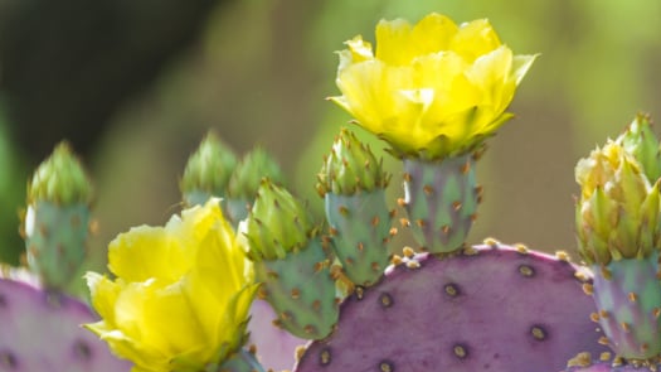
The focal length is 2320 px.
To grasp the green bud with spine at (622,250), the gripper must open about 29 mm.
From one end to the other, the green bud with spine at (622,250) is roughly 80 mm.
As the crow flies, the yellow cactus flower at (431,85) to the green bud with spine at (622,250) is 95 mm.
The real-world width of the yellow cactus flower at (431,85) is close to 68 mm.
